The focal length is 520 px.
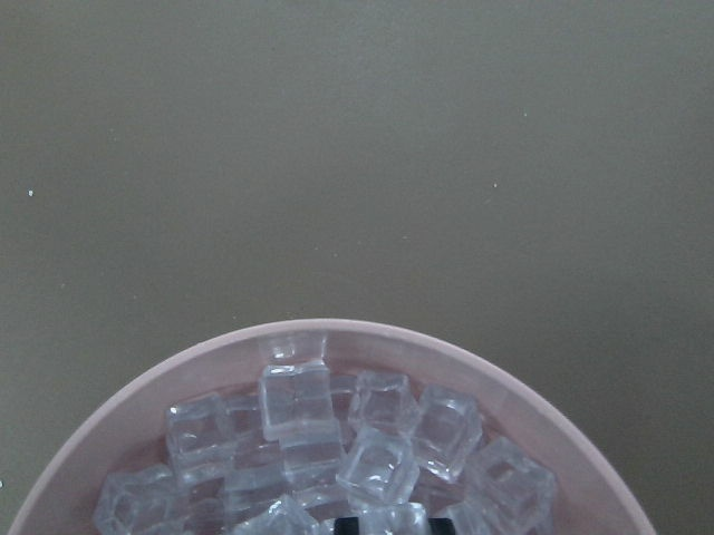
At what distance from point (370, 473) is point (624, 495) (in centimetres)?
11.4

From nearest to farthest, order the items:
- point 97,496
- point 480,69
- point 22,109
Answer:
point 97,496, point 480,69, point 22,109

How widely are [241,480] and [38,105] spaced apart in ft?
0.837

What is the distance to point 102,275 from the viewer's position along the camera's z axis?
10.80 inches

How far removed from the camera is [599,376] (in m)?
0.233

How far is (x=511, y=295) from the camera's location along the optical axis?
247mm

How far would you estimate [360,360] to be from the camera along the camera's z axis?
0.664ft

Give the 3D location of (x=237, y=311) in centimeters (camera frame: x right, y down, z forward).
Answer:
(-6.1, 2.1, 26.1)

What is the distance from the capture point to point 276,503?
0.612 ft

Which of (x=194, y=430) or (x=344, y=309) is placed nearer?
(x=194, y=430)

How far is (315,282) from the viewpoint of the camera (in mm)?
260

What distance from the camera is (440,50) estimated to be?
0.926ft

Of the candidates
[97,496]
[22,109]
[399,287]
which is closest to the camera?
[97,496]

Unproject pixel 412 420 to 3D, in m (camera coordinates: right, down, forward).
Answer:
(0.020, 0.056, 0.193)

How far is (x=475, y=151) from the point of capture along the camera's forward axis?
26.6cm

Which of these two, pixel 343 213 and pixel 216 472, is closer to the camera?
pixel 216 472

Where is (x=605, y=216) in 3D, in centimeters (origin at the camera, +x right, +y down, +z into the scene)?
(11.9, -2.6, 25.0)

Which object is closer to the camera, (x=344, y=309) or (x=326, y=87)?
(x=344, y=309)

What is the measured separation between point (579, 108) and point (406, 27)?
10.4 centimetres

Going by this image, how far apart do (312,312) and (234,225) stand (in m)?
0.063

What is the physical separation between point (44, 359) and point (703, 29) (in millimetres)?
382

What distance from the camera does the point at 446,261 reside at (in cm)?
25.4

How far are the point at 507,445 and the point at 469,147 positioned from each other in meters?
0.149
